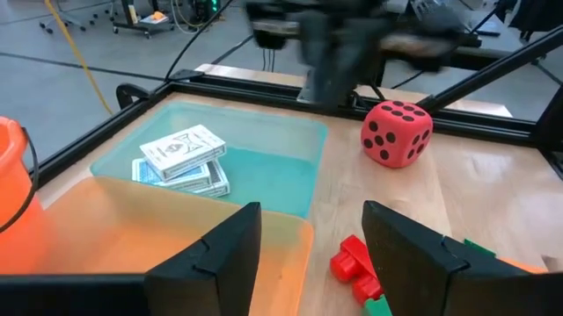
Aligning the TCP with the red brick at (x=356, y=263) requires a shift to the right.
The axial distance from the jaws to the red brick at (x=356, y=263) is 13.2 centimeters.
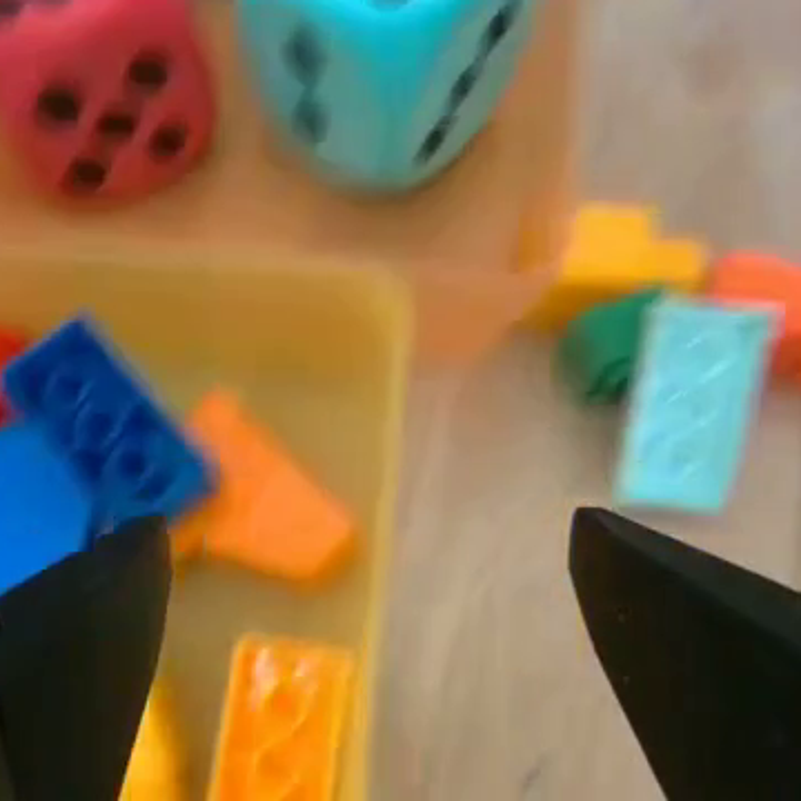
Aligning the TCP with the orange brick at (x=290, y=717) requires a shift to the left.
The axial distance from the jaws to the orange brick at (x=290, y=717) is 5.6 centimeters.
